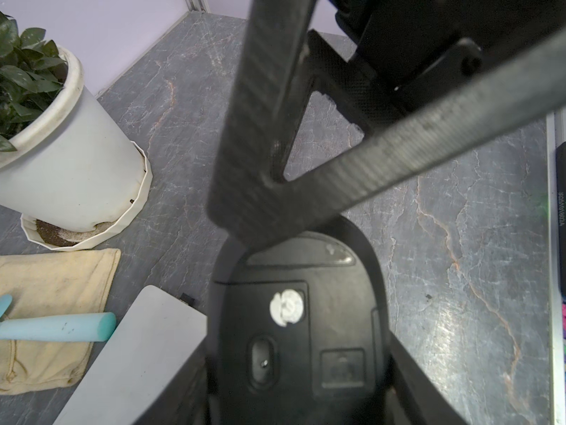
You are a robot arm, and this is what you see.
Of pixel (470, 387) and the wireless mouse at (296, 313), nearest the camera position is the wireless mouse at (296, 313).
The distance from the camera to pixel (229, 385) comes out to 2.7in.
The distance from the wireless mouse at (296, 313) to pixel (470, 387) is 9.5in.
In the real scene, pixel (404, 334) and pixel (47, 49) are separated by 16.6in, point to point.
Between pixel (388, 226) and pixel (392, 383), the distance is 8.9in.
The depth of pixel (392, 383) is 2.8in.
